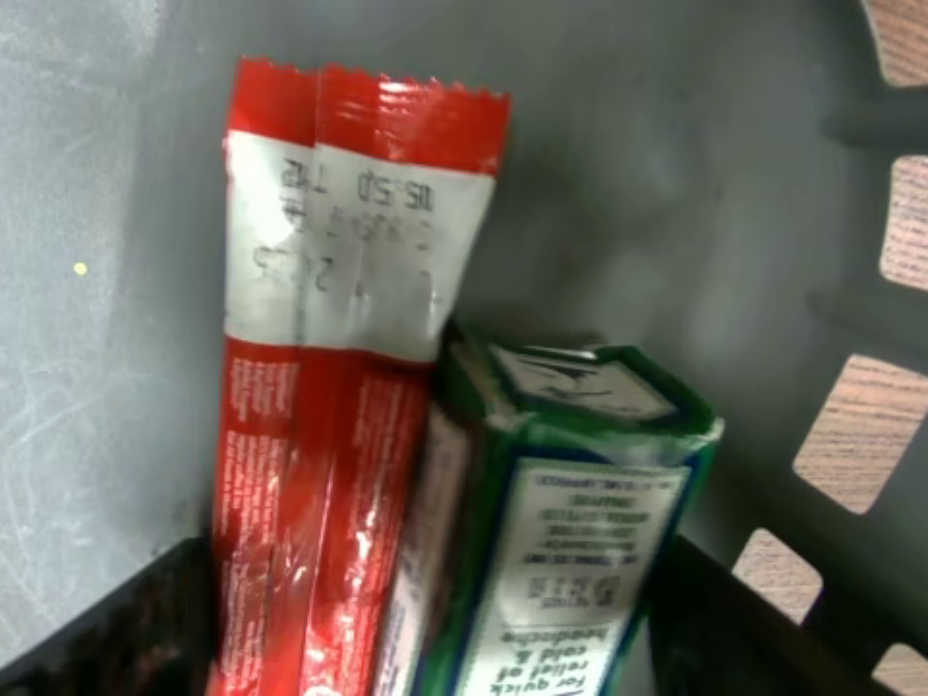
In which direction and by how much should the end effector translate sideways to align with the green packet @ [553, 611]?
1.6 cm right
